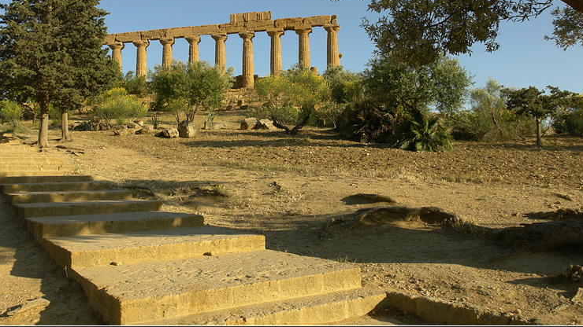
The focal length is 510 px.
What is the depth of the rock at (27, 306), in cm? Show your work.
Edge pixels: (5, 312), (49, 301)
Actual span ≈ 33.4 cm
Apparent span = √((49 − 5)² + (312 − 301)²) = 45 px
Depth = focal length × actual span ÷ apparent span = 510 × 33.4 ÷ 45 = 378.5 cm
